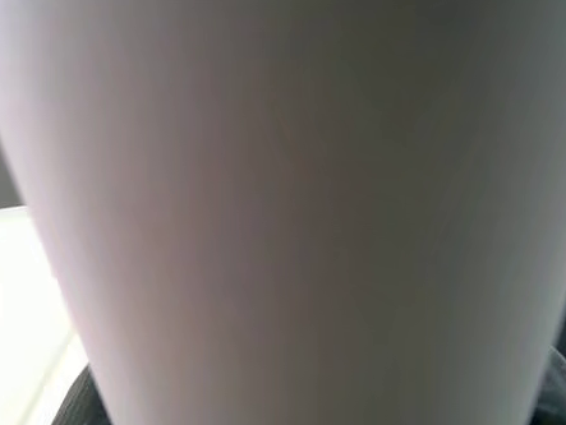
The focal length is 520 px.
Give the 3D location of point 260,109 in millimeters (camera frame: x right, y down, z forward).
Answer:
(-2, -8, 38)

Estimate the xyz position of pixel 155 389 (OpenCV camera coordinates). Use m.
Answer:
(-0.013, 0.018, 0.052)

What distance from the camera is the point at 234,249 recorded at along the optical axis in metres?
0.043

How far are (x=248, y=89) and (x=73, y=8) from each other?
0.54 inches

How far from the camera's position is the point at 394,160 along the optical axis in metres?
0.041

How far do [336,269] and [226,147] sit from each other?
1.4 centimetres

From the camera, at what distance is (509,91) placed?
0.133 feet

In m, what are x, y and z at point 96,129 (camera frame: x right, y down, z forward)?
(-0.015, -0.007, 0.041)

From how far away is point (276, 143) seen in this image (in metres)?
0.039

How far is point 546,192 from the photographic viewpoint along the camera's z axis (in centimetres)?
4.6

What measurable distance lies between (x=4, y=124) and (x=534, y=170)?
0.047 m

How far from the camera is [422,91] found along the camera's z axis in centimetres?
3.9

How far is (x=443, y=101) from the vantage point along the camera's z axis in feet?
0.130

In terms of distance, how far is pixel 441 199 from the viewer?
0.043 m

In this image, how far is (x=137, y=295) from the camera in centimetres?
4.7

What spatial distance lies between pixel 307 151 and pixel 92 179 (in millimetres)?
18

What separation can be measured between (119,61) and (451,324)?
37 millimetres
